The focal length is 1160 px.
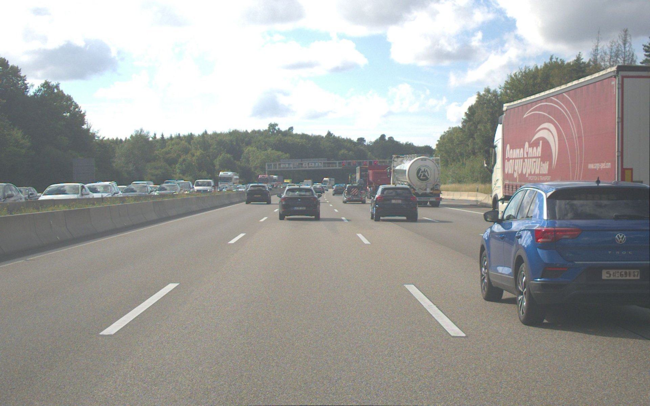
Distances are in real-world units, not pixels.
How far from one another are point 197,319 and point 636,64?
13.2 meters

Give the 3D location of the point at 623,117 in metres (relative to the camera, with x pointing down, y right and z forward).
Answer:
(-1.68, 6.27, 24.21)

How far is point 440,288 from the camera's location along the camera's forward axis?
1693 cm

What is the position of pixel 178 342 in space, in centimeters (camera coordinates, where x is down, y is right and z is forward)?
(137, -138, 1109)

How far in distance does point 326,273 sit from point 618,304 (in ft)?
31.3

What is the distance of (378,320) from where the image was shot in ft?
42.5

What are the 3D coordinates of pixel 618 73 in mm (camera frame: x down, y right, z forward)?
(-2614, 6208, 24370)

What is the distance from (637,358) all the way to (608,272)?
0.80 meters

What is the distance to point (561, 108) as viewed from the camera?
30.3 m

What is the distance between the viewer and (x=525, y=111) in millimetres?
35274

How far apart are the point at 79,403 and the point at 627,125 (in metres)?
17.8

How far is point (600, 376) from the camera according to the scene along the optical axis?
30.4 feet

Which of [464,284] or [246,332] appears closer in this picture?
[246,332]

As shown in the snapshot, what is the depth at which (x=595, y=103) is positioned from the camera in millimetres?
26711

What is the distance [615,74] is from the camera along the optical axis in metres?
24.9

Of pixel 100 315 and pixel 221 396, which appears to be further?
pixel 100 315

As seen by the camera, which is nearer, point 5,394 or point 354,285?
point 5,394

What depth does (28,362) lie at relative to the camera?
385 inches

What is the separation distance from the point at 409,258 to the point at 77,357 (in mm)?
13762

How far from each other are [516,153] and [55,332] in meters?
26.7

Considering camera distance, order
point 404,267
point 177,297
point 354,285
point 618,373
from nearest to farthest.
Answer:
point 618,373
point 177,297
point 354,285
point 404,267

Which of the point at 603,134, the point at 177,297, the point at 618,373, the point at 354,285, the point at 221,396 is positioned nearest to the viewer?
the point at 221,396

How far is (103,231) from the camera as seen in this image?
33531 mm
